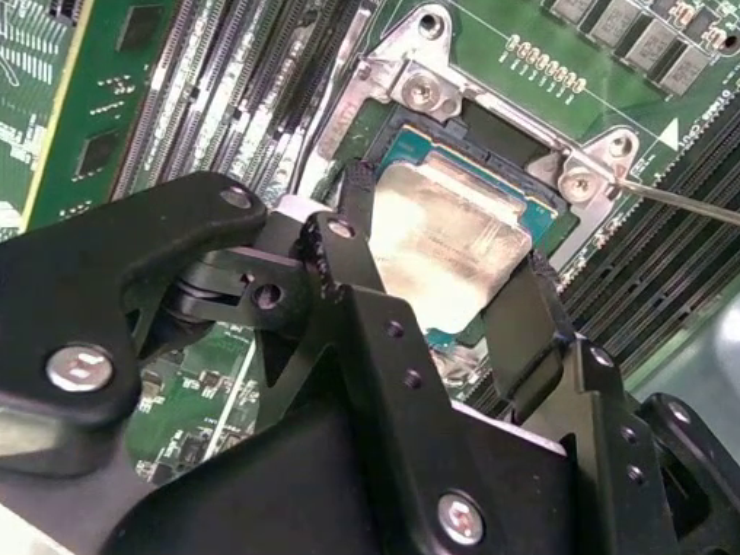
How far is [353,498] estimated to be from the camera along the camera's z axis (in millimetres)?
66

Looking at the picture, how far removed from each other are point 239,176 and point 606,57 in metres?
0.09

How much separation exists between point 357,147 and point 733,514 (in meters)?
0.11

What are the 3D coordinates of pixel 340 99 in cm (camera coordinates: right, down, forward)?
(-0.7, -4.2, 13.6)

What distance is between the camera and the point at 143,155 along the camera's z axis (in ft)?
0.47

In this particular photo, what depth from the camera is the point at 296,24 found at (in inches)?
5.00

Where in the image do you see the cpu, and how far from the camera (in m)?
(442, 246), 0.144 m

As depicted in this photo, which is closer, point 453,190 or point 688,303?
point 453,190

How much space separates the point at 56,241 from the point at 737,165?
0.487ft

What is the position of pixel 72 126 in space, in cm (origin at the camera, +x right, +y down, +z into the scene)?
(-5.7, -2.9, 11.3)

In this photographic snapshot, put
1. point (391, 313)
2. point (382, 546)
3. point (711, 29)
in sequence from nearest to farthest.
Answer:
1. point (382, 546)
2. point (391, 313)
3. point (711, 29)

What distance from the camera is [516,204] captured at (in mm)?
141

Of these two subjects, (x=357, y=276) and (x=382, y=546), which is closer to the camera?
(x=382, y=546)

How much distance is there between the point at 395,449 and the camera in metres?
0.07

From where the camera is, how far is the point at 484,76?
13.2 cm

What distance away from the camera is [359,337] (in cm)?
8.2

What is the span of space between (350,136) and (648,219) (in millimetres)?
81

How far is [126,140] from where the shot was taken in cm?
13.7
